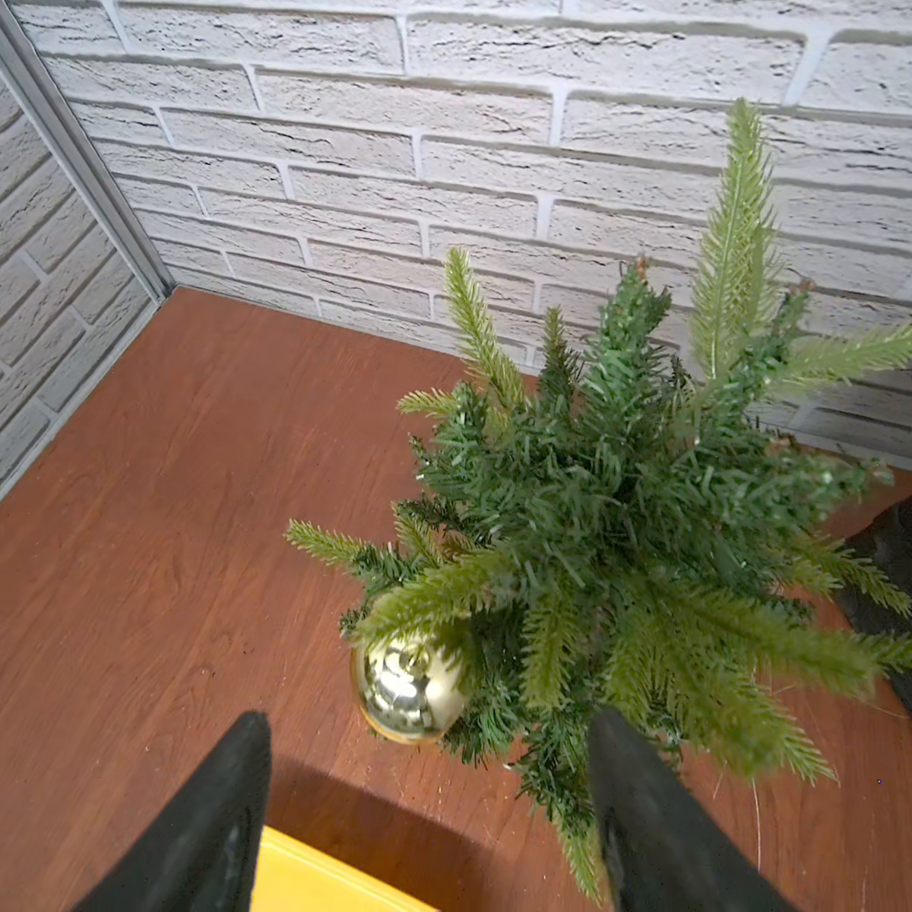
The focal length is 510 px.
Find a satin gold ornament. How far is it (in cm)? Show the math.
Pixel: (407, 698)
Endpoints: (356, 698), (456, 687)
Apparent size = sqrt((456 - 356)^2 + (698 - 687)^2) = 101 px
Actual size ≈ 4.6 cm
Distance = focal length * actual size / apparent size = 510 * 4.6 / 101 = 23.2 cm
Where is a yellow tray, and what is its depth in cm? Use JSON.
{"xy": [301, 881], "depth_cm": 41.8}
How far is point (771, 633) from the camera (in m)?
0.166
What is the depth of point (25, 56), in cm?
54.9
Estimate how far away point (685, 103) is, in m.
0.389
